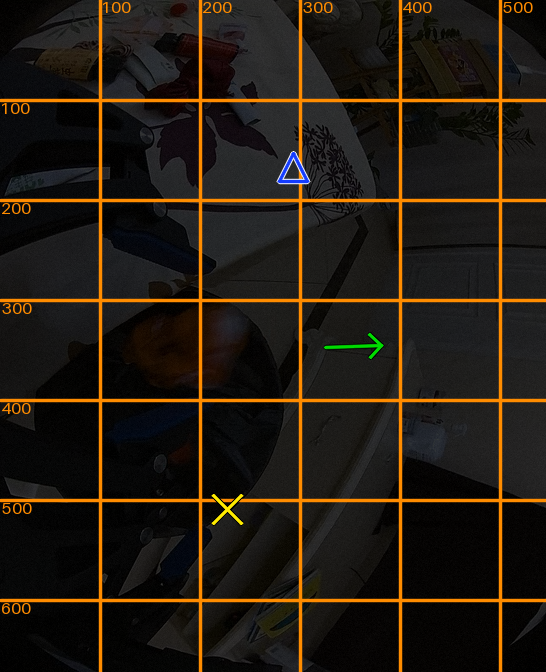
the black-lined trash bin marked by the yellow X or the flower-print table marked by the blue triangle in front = flower-print table
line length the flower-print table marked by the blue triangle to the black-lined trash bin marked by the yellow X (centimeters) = 36.8
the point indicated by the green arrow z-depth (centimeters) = 83.9
